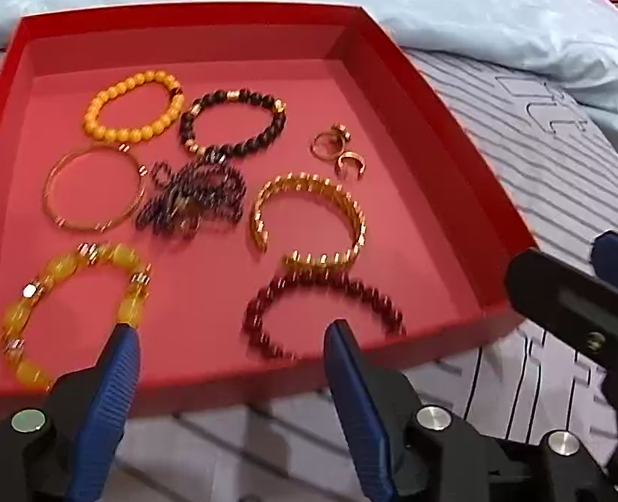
what is distance of the gold open cuff at 308,222 to the camera
23 centimeters
I'd like to know the distance between the gold open cuff at 308,222 and the jewelry-filled shallow red cardboard tray at 424,143.
9 centimeters
For point 152,115 and point 289,432, whose distance to the camera is larger?
Point 152,115
When you look at this photo, can you tell me which of the two, point 478,443 or the jewelry-filled shallow red cardboard tray at 424,143, is positioned farther away from the camera that took it?
The jewelry-filled shallow red cardboard tray at 424,143
Let me check the distance from point 107,431 to point 152,115.
22 centimeters
how far is it point 590,449 to point 97,219
28 centimeters
What's the distance from my viewpoint to point 590,449?
19 centimeters
Compute the depth of point 97,219 in camera coordinates.
21 centimeters
